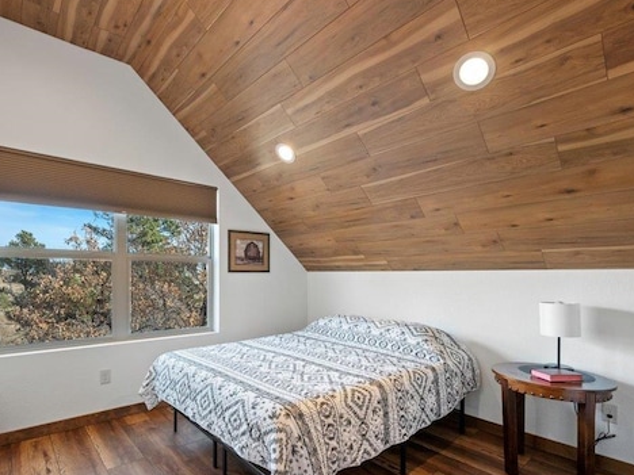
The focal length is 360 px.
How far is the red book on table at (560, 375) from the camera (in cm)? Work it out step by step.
Endpoints: (530, 374), (582, 376)
Actual span ≈ 30.9 cm
Apparent span = √((582 − 530)² + (376 − 374)²) = 52 px
Distance from the camera = focal length × actual span ÷ apparent span = 360 × 30.9 ÷ 52 = 213.9 cm
